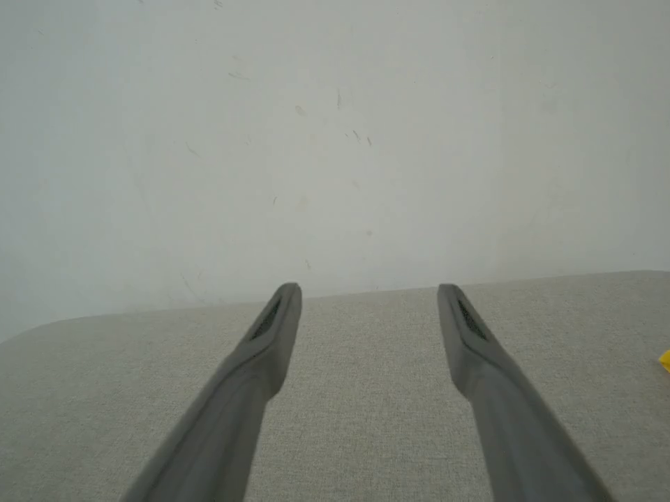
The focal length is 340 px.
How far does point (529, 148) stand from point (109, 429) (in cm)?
58.9

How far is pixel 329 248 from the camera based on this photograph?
621mm

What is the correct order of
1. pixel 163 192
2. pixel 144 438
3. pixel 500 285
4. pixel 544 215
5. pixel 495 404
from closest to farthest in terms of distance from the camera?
pixel 495 404
pixel 144 438
pixel 500 285
pixel 544 215
pixel 163 192

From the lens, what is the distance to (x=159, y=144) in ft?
1.96

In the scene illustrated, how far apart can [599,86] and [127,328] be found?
72.1cm

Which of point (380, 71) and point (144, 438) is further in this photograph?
point (380, 71)

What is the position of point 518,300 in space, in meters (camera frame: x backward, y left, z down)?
(-0.369, -0.207, 0.057)

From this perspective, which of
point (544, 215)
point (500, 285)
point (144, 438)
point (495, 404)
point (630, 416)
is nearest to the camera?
point (495, 404)

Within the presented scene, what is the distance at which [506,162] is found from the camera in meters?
0.49

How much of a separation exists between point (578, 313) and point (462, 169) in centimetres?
26.6

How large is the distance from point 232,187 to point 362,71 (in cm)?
28.7

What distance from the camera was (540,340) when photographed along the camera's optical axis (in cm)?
30.2

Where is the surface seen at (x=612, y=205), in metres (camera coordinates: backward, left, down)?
(-0.477, -0.422, -0.070)

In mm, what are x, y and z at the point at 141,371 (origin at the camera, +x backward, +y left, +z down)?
(-392, 209, 131)

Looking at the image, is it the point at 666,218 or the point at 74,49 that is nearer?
the point at 666,218

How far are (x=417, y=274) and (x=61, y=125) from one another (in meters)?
0.67

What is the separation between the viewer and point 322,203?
0.58 meters

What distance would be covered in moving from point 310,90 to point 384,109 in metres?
0.11

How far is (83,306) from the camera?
83.9 cm

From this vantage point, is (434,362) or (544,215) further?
(544,215)

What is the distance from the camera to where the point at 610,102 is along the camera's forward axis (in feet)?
1.37

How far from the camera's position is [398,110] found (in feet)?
1.60

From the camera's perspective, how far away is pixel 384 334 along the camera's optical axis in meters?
0.36
